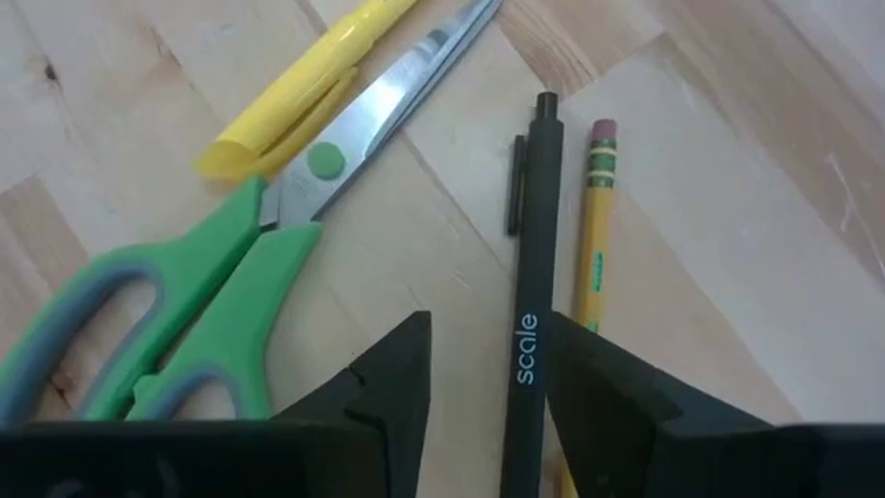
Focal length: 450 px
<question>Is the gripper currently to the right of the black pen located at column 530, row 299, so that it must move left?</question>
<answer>No</answer>
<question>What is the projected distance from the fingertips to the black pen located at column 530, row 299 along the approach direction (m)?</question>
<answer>Approximately 0.015 m</answer>
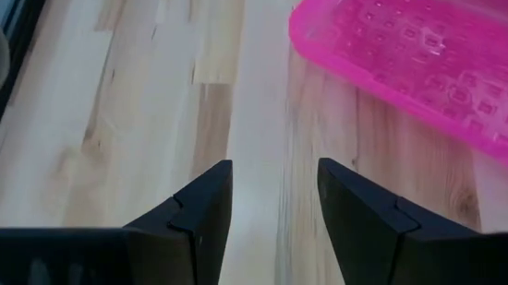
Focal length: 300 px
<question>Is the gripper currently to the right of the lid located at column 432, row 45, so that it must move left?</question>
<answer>No</answer>
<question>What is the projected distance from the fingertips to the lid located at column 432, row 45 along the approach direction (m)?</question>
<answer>Approximately 0.147 m</answer>
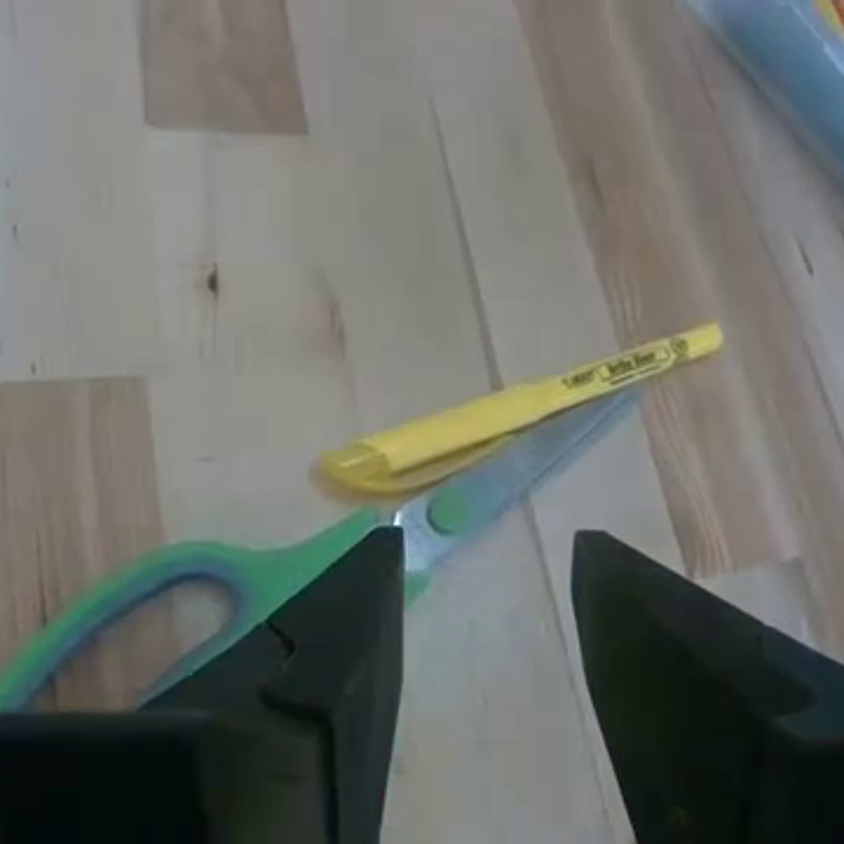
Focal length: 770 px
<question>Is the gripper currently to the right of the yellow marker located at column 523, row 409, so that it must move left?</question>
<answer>No</answer>
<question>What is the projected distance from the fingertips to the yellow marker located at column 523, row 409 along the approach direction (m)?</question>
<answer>Approximately 0.104 m</answer>
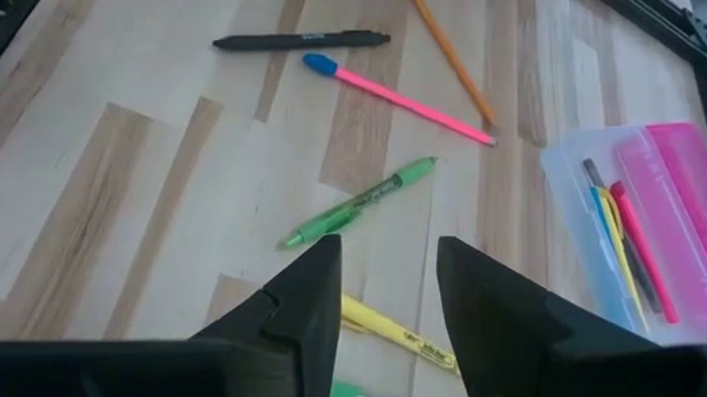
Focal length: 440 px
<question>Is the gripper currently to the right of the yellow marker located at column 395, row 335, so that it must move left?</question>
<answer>No</answer>
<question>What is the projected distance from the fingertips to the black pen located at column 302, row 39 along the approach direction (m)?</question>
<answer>Approximately 0.231 m</answer>
